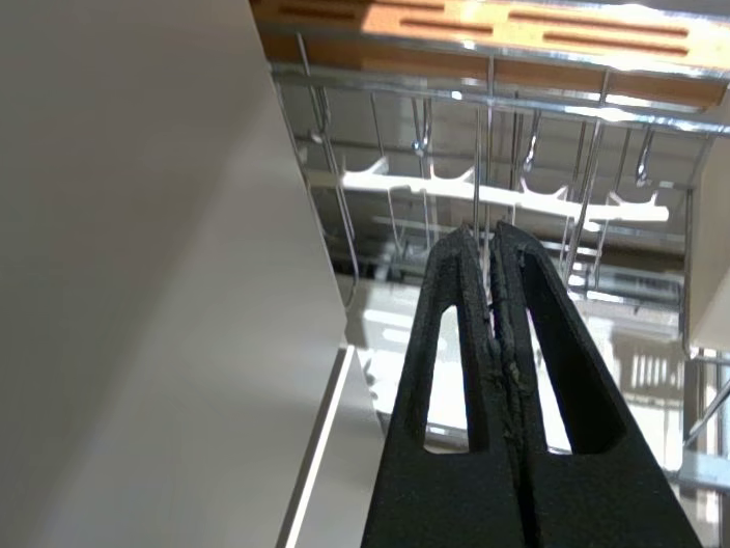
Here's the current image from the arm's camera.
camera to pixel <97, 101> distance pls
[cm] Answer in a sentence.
From the viewpoint of this photo, pixel <97, 101> is 19.2cm away.
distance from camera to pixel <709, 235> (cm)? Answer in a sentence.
Pixel <709, 235> sits 44.2cm from the camera.
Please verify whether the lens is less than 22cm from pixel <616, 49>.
No.
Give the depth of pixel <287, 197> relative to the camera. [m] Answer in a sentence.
From the viewpoint of this photo, pixel <287, 197> is 0.344m away.
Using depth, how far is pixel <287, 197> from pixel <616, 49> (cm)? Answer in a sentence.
The distance separating pixel <287, 197> and pixel <616, 49> is roughly 23.1cm.
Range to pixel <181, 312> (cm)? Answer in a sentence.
Pixel <181, 312> sits 25.5cm from the camera.
